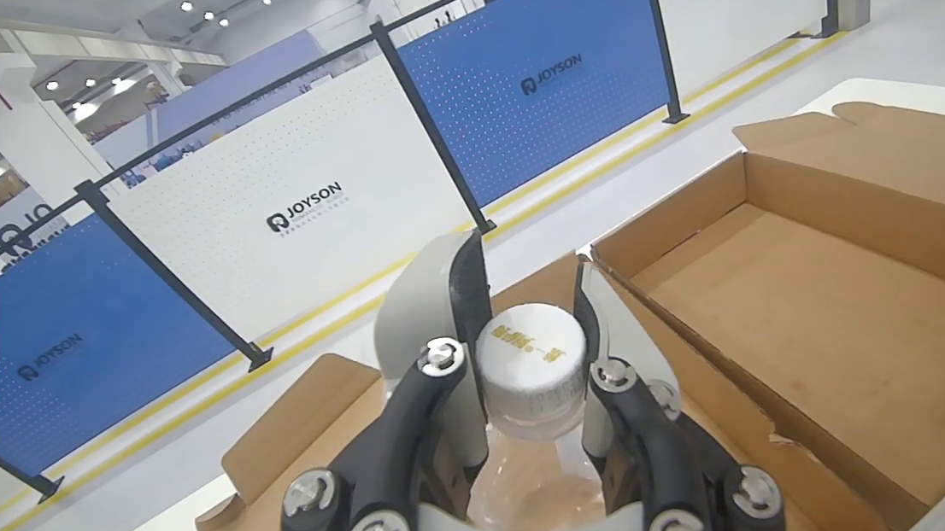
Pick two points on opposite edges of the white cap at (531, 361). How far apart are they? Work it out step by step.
True size ≈ 4.0 cm
Endpoints: (531, 303), (531, 440)
Size in pixels = 440 - 303 = 137 px
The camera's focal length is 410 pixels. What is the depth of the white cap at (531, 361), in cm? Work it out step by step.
Depth = focal length * true size / size in pixels = 410 * 4.0 / 137 = 12.0 cm
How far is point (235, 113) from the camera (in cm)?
198.8
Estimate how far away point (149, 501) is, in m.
1.748
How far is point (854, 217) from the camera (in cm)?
36.4
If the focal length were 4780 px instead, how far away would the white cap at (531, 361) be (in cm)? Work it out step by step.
Depth = focal length * true size / size in pixels = 4780 * 4.0 / 137 = 139.6 cm
